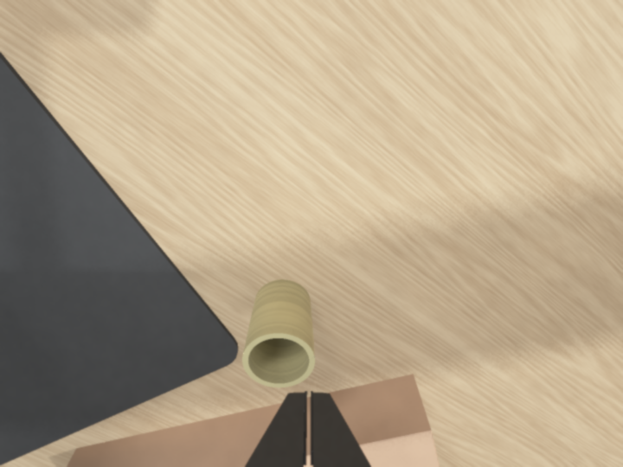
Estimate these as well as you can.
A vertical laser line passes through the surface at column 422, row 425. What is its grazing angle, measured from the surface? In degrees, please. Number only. 0
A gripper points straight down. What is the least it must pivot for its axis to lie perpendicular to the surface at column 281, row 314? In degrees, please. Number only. 89
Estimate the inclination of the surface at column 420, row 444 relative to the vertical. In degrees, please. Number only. 90
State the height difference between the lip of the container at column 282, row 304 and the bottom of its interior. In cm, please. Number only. 4
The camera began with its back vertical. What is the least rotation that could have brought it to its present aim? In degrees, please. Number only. 63
